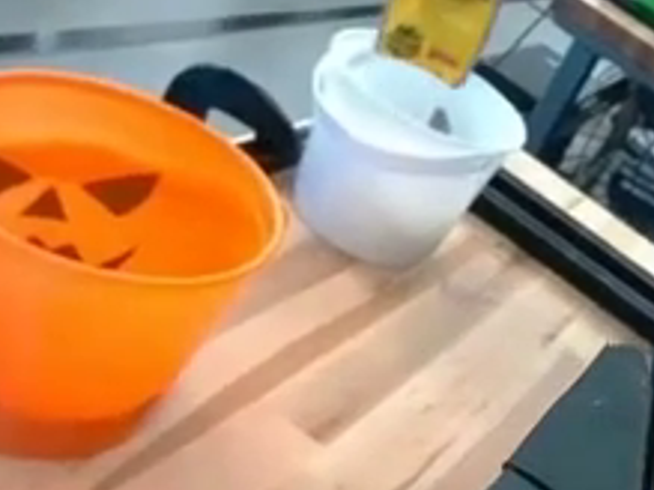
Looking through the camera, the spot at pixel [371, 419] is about 0.553 metres away.
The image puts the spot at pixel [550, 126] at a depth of 1.948 metres.
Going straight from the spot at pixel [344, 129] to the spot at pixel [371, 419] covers 0.192 metres.
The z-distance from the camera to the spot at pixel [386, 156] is 0.626 metres.
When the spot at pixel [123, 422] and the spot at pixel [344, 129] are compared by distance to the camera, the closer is the spot at pixel [123, 422].
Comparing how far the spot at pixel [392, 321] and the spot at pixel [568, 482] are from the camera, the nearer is the spot at pixel [568, 482].
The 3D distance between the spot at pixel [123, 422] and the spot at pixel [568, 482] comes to 0.408 metres.
